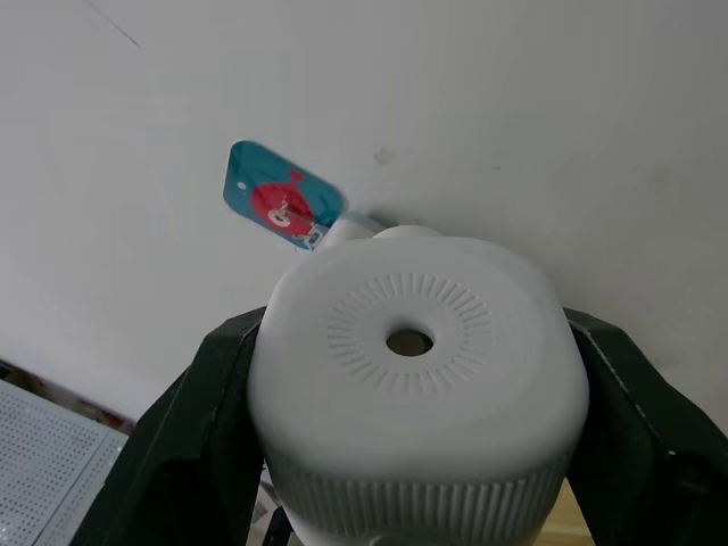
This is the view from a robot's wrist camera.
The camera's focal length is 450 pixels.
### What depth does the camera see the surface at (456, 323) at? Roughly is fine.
8 cm

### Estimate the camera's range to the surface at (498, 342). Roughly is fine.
7 cm

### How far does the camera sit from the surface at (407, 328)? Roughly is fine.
8 cm

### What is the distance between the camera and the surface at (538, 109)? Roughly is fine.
21 cm

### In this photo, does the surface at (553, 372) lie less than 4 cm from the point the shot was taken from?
nope

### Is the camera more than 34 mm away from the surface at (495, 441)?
yep

